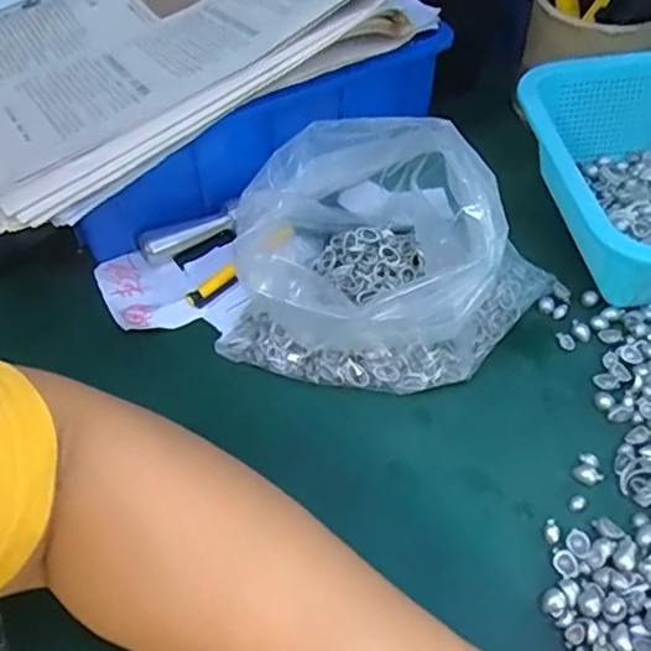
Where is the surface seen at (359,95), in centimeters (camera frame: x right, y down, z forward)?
(2.3, -15.5, 47.0)

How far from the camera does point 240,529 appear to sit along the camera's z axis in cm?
25.1

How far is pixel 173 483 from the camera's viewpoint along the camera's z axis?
10.08 inches

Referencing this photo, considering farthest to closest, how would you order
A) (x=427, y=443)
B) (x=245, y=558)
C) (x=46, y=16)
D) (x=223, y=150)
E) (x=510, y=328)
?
(x=46, y=16) → (x=223, y=150) → (x=510, y=328) → (x=427, y=443) → (x=245, y=558)

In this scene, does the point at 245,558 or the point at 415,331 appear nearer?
the point at 245,558

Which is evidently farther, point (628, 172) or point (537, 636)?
point (628, 172)

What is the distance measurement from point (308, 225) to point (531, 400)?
0.555 feet

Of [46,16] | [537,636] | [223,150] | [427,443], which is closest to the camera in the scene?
[537,636]

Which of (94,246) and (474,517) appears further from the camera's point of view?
(94,246)

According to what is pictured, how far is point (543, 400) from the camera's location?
38.4 centimetres

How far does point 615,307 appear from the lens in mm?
416

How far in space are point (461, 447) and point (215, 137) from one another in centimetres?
24.4

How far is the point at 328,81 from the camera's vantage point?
1.448ft

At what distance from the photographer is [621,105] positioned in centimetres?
47.5

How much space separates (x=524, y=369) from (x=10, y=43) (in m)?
0.407

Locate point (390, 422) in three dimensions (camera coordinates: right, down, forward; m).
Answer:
(0.035, 0.053, 0.377)

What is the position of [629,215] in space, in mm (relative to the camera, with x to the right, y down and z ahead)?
(197, -71, 452)

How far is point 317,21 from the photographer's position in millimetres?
400

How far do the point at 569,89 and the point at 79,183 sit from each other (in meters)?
0.313

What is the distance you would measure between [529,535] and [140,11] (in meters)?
0.404

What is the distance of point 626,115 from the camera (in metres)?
0.480

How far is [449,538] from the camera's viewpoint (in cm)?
34.0

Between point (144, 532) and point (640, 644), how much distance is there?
212 millimetres
